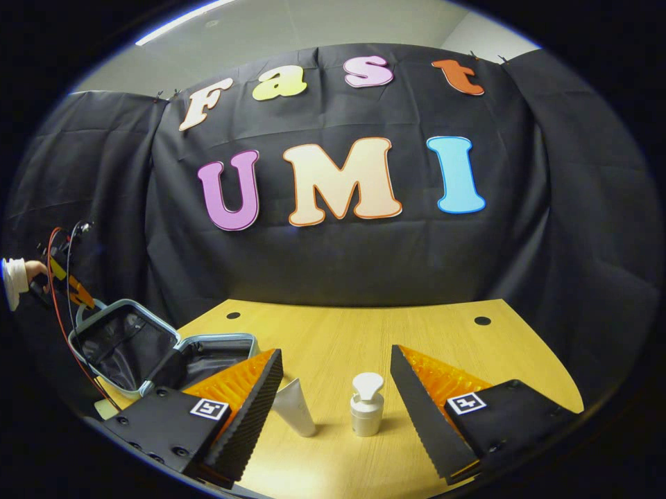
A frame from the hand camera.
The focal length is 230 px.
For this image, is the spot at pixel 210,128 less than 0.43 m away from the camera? No
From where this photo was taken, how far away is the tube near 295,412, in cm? 21.2 cm
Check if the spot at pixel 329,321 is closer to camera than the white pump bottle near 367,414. No
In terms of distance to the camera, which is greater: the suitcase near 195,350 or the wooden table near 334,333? The wooden table
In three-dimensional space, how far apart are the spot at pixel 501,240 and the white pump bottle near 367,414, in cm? 70.7 cm
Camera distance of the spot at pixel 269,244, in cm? 73.0 cm
